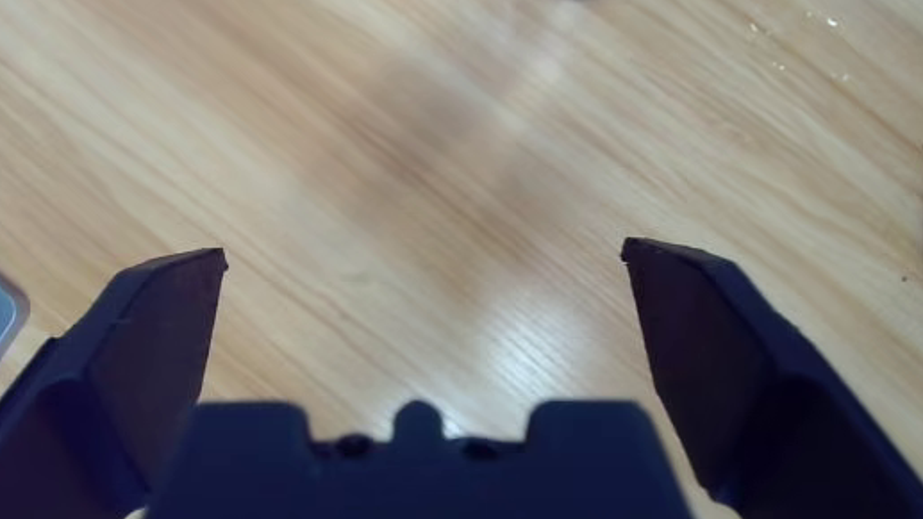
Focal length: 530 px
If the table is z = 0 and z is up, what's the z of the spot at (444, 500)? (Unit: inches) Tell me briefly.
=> Its height is 8.3 inches.
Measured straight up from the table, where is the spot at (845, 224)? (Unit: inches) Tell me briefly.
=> It's 0.0 inches up.
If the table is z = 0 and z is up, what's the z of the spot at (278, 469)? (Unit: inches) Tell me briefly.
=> It's 8.2 inches up.
